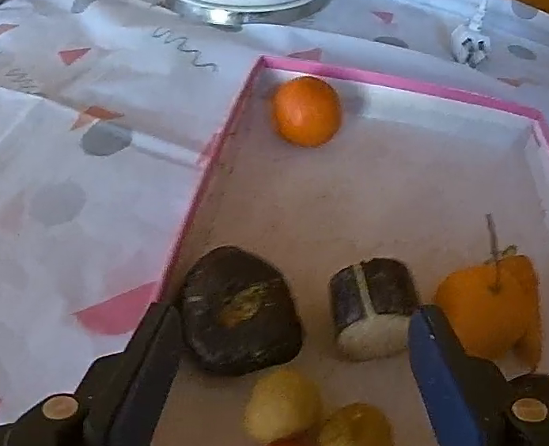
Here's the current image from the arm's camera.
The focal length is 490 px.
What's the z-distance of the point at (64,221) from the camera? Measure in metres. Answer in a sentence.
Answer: The camera sees the point at (64,221) at a depth of 0.23 metres.
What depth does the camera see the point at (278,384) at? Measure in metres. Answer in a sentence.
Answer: Relative to the camera, the point at (278,384) sits at a depth of 0.16 metres.
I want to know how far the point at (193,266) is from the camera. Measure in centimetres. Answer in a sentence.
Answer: In camera coordinates, the point at (193,266) has a depth of 18 centimetres.
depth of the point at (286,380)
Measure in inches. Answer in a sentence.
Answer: The estimated depth of the point at (286,380) from the camera is 6 inches.
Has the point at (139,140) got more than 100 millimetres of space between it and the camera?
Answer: Yes
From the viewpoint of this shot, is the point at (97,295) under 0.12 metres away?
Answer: No
